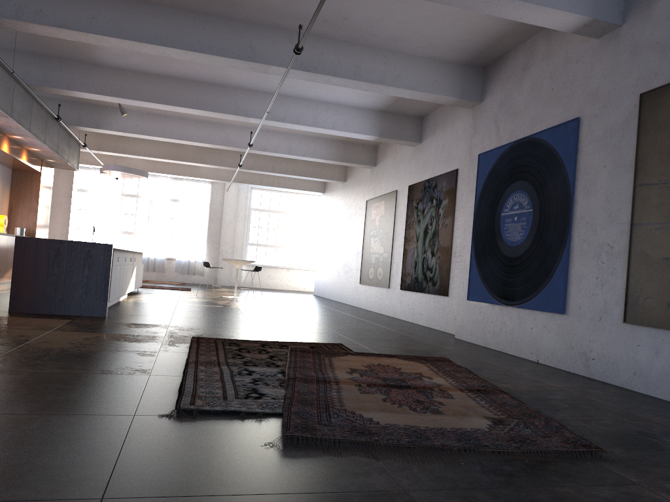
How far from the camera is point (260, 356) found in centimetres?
523

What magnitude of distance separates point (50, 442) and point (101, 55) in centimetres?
832

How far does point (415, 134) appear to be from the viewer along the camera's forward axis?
443 inches

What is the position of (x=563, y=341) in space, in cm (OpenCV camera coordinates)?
(216, 83, 614)

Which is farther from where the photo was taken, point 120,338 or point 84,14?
point 84,14

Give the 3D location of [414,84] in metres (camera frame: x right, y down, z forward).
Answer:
(0.77, -2.52, 8.15)

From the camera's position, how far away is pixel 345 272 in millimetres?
15994

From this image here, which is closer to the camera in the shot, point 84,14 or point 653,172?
point 653,172

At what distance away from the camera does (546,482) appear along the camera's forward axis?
8.22ft

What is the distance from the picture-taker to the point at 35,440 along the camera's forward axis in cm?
251

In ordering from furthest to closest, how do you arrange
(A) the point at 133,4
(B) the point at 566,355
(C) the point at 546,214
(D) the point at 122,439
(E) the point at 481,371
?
(A) the point at 133,4
(C) the point at 546,214
(B) the point at 566,355
(E) the point at 481,371
(D) the point at 122,439

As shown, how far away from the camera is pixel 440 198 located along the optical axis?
10127 millimetres

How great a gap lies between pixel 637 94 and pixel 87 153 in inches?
646

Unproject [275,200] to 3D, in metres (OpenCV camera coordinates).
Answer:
(-3.21, -2.42, 22.17)

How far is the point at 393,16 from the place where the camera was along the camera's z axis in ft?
22.9

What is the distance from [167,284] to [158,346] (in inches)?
557

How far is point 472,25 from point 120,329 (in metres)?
5.47

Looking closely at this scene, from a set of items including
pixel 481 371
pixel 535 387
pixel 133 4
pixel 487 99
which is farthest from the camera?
pixel 487 99

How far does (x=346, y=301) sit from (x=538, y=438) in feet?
41.4

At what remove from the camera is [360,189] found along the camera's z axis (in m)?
15.3

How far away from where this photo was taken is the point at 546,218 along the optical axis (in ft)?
21.7

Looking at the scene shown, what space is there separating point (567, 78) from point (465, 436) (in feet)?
15.9

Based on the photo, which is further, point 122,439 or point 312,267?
point 312,267
